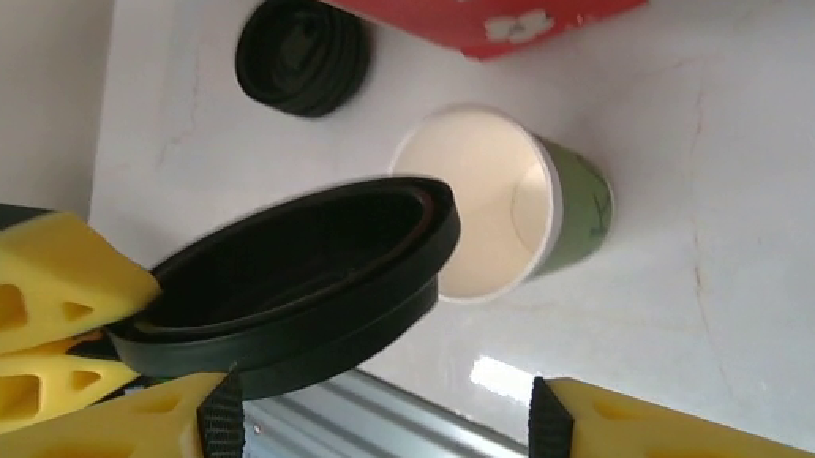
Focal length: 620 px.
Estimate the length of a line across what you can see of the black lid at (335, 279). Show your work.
Real span: about 7.9 cm
Edges: (121, 358), (459, 234)
Apparent span = sqrt((459 - 121)^2 + (358 - 234)^2) = 360 px
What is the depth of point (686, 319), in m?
0.310
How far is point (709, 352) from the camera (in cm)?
30.2
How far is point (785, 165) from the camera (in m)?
0.286
